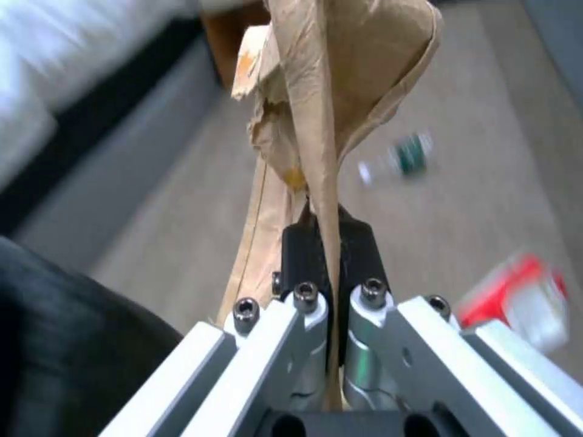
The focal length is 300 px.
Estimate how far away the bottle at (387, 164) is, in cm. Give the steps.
Actual size ≈ 19.4 cm
Edge pixels: (360, 176), (431, 146)
Size in pixels = √((431 − 360)² + (176 − 146)²) = 77 px
Depth = focal length × actual size ÷ size in pixels = 300 × 19.4 ÷ 77 = 75.6 cm
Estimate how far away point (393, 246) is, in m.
0.61
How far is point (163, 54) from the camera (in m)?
1.12
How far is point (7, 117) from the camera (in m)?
0.65
